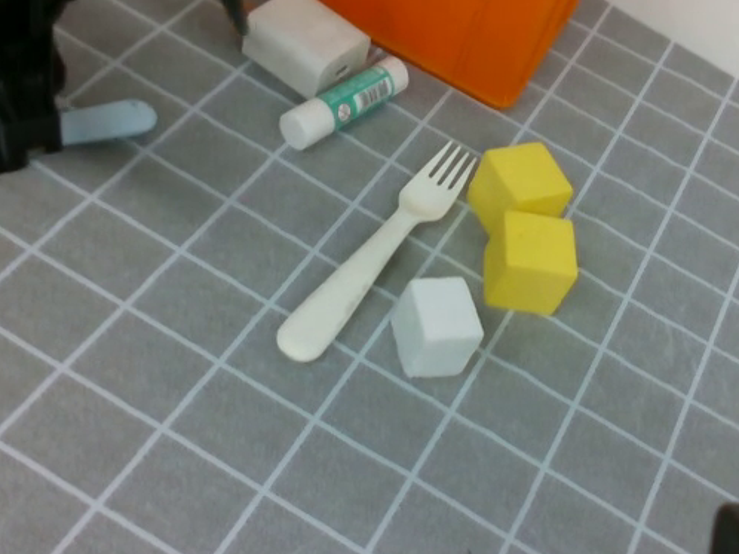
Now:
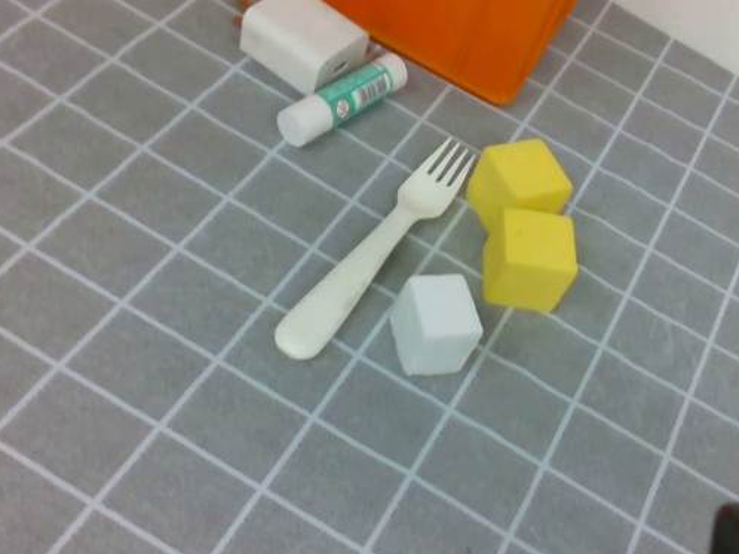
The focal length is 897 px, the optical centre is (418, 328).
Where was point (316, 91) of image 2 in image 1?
[318, 94]
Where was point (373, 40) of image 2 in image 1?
[374, 44]
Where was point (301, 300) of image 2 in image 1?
[303, 303]
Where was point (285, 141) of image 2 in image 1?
[287, 145]
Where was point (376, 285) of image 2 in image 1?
[377, 288]
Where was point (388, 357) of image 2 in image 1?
[389, 359]
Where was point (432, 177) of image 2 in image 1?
[433, 180]
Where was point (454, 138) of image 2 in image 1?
[455, 142]
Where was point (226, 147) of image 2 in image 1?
[228, 151]
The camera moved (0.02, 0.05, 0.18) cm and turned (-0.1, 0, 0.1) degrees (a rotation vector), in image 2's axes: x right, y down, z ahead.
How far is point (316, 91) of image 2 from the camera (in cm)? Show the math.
Match in image 1: (318, 94)
Lens distortion: small
Without the rotation = (318, 94) rotated by (0.1, 0, -0.1) degrees = (318, 93)
Parallax in x = 318 - 316 = 2 px, too small to triangulate
Estimated depth ≈ 47.5 cm
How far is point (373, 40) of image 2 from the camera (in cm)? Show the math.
Match in image 1: (374, 44)
Lens distortion: small
Without the rotation = (374, 44) rotated by (0.1, 0, -0.1) degrees = (373, 42)
Parallax in y = 42 - 40 = 2 px, too small to triangulate
Estimated depth ≈ 52.5 cm
